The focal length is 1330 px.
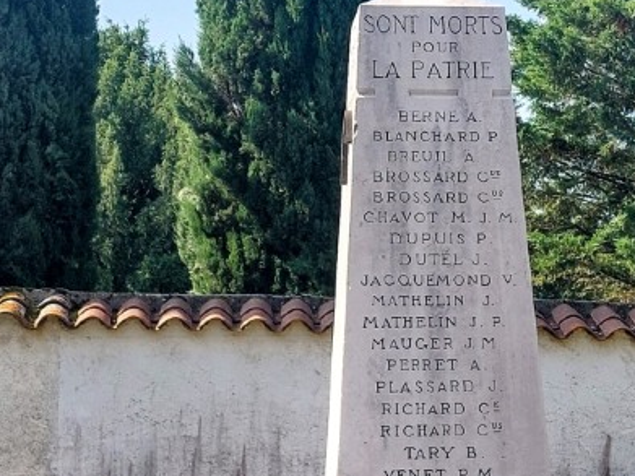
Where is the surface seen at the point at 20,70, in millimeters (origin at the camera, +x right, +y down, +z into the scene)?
(-2733, -1555, 12513)

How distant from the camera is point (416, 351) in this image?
17.2ft

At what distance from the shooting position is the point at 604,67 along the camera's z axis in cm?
1546

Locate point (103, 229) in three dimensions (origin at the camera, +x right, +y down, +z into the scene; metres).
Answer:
(-2.47, -0.11, 15.76)

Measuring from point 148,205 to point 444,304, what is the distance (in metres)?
11.7

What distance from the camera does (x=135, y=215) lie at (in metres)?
16.7

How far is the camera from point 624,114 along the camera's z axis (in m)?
15.4

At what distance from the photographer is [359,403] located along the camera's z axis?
17.2ft

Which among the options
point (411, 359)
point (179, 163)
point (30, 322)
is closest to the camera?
point (411, 359)

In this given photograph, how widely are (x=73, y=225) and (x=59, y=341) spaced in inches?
182

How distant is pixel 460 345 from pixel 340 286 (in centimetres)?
57

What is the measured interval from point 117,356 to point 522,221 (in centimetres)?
342

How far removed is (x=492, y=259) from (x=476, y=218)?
0.18 meters

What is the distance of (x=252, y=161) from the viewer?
1339cm

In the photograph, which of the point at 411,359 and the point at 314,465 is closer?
the point at 411,359

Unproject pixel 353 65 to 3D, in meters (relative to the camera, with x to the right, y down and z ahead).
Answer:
(0.15, -0.73, 5.63)

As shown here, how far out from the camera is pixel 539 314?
8143mm

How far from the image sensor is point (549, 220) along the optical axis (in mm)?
15541

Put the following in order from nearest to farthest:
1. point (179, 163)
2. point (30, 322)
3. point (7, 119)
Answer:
point (30, 322)
point (7, 119)
point (179, 163)

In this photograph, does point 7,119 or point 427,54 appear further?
point 7,119

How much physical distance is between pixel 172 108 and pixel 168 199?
7.04ft

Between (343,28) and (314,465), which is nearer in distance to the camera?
(314,465)

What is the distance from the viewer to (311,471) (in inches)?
316
